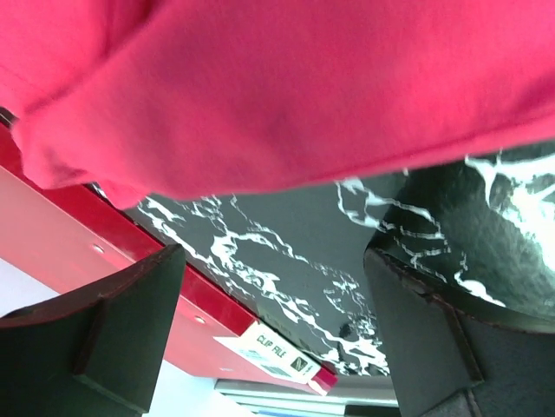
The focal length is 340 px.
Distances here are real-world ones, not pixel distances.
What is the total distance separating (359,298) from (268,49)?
0.435 ft

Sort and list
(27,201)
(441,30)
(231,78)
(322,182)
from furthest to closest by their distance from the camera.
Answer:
(27,201), (322,182), (231,78), (441,30)

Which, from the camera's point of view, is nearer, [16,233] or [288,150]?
[288,150]

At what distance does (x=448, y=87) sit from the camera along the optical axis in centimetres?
8.8

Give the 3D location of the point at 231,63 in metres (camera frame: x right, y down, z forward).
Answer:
(-0.014, -0.043, 0.098)

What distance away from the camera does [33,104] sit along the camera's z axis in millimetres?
143

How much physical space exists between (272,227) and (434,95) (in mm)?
91

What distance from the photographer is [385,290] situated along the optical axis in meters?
0.126

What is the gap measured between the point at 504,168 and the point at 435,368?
0.062 m

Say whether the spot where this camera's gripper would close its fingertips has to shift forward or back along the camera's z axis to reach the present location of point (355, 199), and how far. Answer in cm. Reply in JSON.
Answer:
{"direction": "back", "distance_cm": 1.9}

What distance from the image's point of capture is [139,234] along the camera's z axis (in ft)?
0.674

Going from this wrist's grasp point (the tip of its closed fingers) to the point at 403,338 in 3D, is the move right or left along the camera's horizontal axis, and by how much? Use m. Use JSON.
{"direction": "right", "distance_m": 0.042}

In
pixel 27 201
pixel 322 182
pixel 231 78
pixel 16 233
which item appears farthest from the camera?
pixel 16 233

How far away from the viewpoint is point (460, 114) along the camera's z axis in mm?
92

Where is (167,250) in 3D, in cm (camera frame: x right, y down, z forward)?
(-4.4, 1.5, 13.4)

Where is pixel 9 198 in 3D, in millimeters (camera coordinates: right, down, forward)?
(-176, -9, 218)

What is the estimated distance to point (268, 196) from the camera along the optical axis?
14.6 cm

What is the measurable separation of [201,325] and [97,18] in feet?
0.694

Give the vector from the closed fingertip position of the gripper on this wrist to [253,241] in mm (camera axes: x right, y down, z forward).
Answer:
(-11, -4, 25)

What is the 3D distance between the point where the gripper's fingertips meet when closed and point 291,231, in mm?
15

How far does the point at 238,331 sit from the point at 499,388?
194 millimetres

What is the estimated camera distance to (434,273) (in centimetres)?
14.5

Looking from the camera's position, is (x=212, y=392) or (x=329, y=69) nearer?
(x=329, y=69)

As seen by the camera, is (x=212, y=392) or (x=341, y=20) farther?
(x=212, y=392)

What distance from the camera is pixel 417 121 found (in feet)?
0.317

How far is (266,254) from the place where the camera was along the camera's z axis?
0.178 meters
